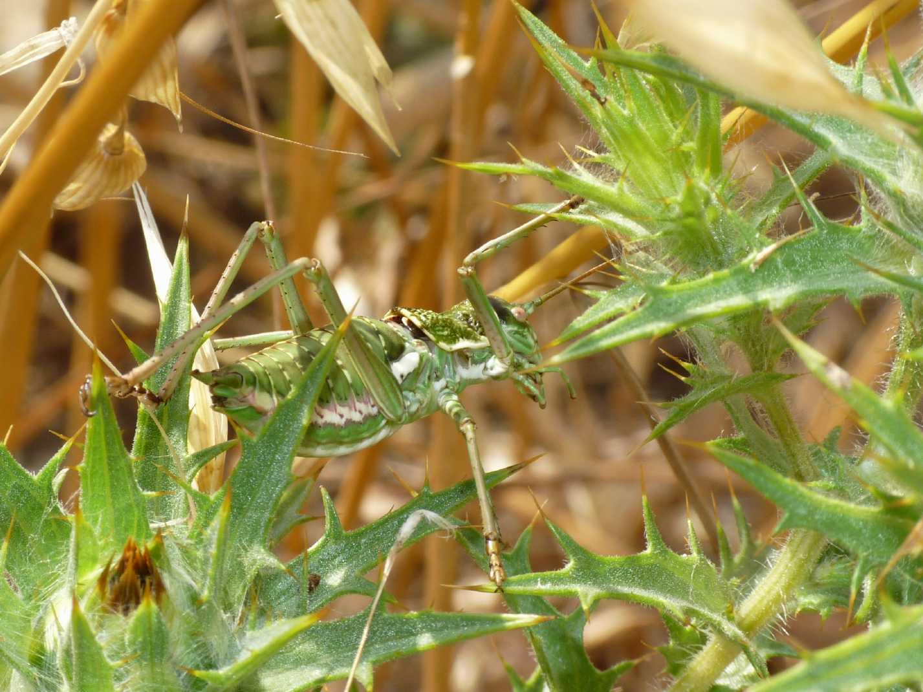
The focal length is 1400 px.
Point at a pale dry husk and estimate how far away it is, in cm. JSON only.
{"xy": [104, 170], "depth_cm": 14.8}
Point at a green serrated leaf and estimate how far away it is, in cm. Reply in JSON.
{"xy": [749, 288], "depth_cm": 11.8}
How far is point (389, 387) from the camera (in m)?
0.156
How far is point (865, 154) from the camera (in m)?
0.123
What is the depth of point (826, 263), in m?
0.121
